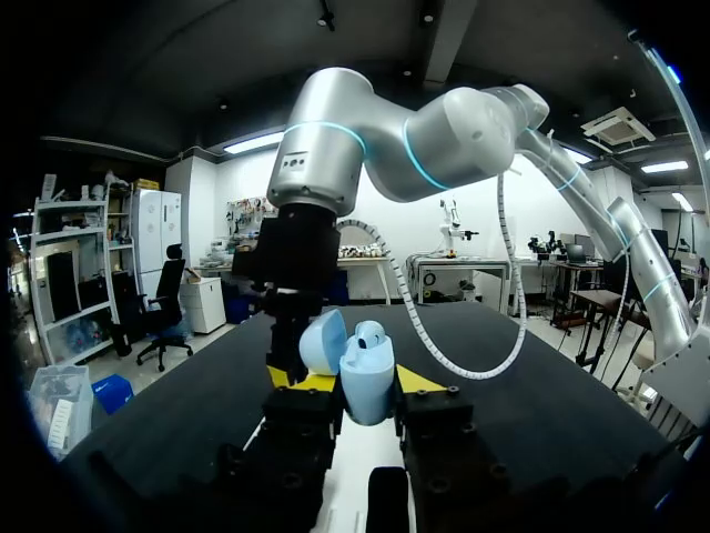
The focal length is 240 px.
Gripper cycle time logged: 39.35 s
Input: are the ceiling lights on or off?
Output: On
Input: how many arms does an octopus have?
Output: An octopus has eight arms.
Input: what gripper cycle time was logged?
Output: 39.35 s
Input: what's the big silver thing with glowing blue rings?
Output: A robot arm
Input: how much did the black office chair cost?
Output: The photo doesn't show what the chair cost, so I can't tell.
Input: How far are the spot @ [323, 341] and the case @ [368, 384] from each other (centimetres)? No need to be exact. Digits only.
Output: 3
